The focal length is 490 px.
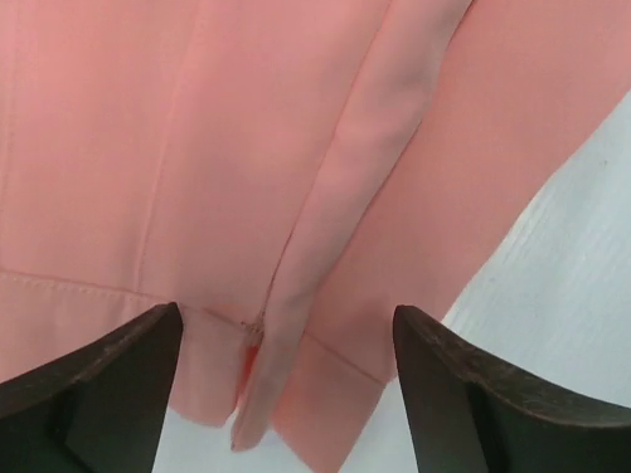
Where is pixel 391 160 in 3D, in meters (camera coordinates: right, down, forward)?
(0.022, -0.022, 0.148)

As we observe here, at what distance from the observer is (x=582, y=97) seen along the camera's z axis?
5.75 inches

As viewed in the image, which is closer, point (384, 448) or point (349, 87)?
point (349, 87)

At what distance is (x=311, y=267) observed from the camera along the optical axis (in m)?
0.152

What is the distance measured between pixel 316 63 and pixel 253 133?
0.086 ft

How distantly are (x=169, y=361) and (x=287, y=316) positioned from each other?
0.039 metres

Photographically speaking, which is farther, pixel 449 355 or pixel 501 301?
pixel 501 301

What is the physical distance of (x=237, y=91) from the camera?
0.464 feet

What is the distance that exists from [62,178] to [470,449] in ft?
0.448

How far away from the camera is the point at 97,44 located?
142 millimetres

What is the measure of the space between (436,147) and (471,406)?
90 millimetres

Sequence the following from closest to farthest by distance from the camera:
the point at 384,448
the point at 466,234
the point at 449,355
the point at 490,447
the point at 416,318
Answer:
the point at 490,447 < the point at 449,355 < the point at 416,318 < the point at 466,234 < the point at 384,448

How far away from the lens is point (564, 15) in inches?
5.51

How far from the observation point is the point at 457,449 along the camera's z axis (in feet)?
0.281

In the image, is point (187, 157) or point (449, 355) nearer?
point (449, 355)

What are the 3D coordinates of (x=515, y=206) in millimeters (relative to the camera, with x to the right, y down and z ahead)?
(62, -9, 154)

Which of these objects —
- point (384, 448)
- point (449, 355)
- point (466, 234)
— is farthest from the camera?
point (384, 448)

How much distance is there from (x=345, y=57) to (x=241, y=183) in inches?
1.81

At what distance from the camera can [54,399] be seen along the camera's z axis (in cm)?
7.6

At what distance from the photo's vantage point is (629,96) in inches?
5.97

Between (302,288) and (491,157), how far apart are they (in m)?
0.069

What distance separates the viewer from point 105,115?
0.147 m

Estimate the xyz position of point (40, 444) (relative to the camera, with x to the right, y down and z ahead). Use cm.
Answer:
(-4.0, 3.0, 6.9)
